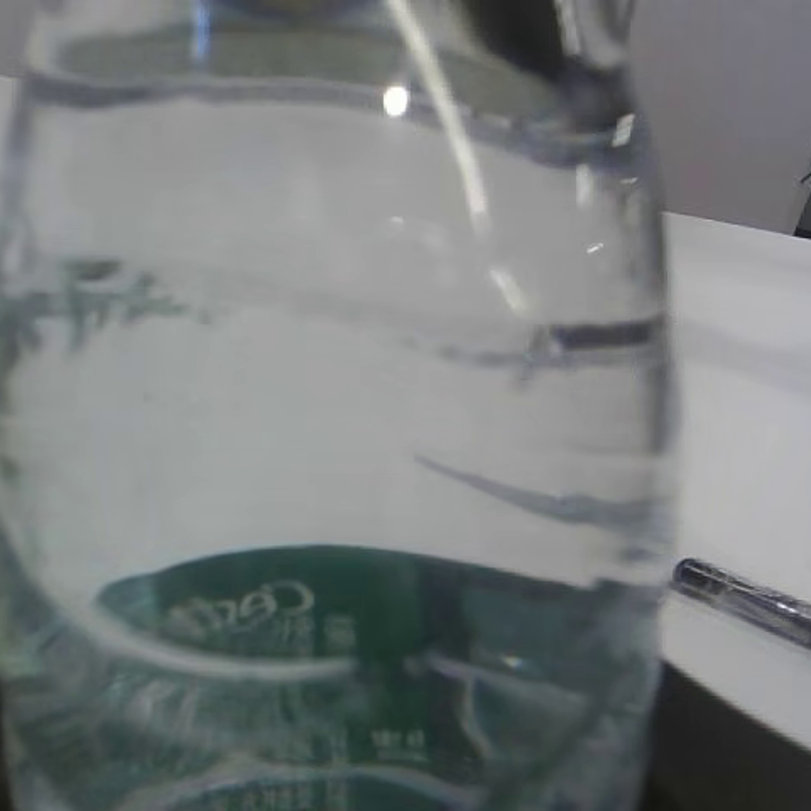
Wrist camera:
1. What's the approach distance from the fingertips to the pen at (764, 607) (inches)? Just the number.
3.6
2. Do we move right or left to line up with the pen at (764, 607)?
right
